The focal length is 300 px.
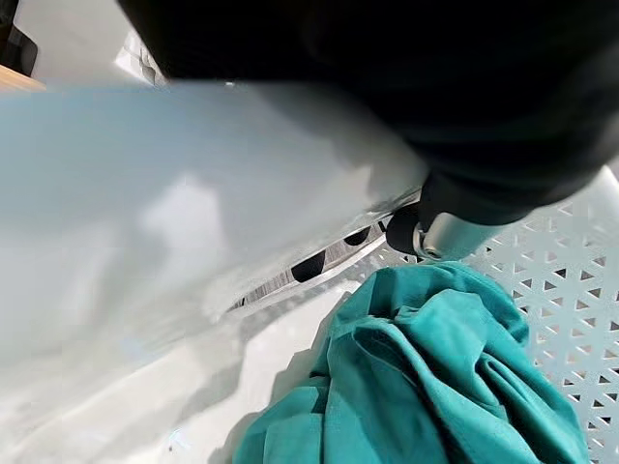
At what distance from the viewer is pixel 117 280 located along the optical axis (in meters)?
0.054

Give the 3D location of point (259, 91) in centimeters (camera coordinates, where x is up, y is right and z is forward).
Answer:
(3.2, -1.1, 6.1)

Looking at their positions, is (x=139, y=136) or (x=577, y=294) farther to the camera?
(x=577, y=294)

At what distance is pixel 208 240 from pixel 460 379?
11.4 centimetres

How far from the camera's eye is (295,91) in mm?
65

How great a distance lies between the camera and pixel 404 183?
0.081 meters

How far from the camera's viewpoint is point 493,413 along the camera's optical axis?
0.114 metres

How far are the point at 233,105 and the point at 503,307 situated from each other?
179 millimetres

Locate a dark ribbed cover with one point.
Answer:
(387, 76)

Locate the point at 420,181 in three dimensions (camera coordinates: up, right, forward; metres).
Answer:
(0.019, 0.030, 0.084)

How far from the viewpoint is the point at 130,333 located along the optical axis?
6.4 cm

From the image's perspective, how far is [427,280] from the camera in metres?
0.168

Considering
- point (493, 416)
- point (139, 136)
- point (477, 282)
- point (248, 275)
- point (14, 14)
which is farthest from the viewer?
point (14, 14)

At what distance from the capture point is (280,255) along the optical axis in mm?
73

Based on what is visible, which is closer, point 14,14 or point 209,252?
point 209,252

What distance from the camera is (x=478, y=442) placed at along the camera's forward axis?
0.338 ft

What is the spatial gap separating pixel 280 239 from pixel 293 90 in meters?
0.032
